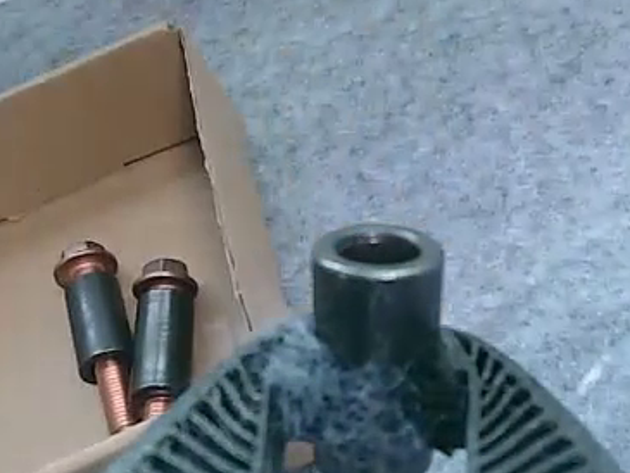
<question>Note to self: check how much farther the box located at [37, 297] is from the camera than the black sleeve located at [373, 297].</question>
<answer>204 millimetres</answer>
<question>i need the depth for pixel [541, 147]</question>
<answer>258 millimetres</answer>
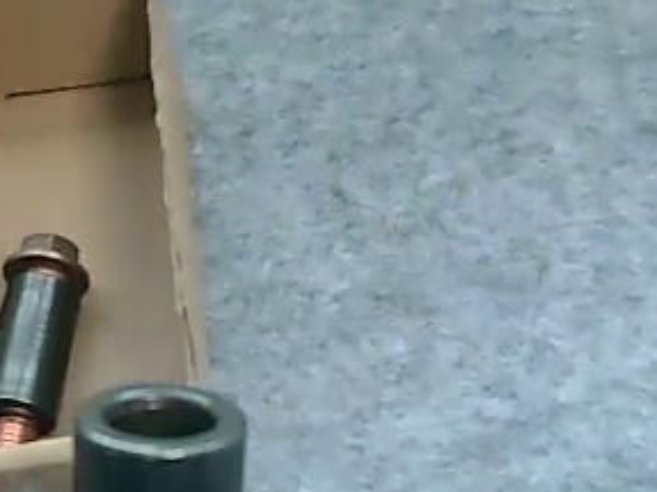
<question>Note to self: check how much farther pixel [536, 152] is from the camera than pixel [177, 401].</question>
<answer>161 millimetres</answer>
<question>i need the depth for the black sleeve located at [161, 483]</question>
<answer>98 millimetres</answer>
